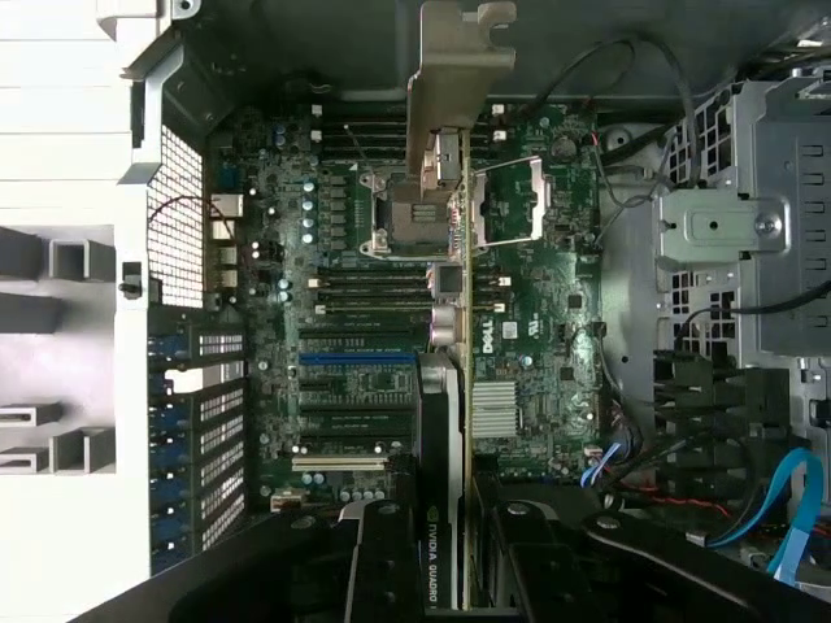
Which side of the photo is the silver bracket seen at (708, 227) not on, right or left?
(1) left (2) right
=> (1)
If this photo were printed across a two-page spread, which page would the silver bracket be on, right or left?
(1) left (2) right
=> (2)
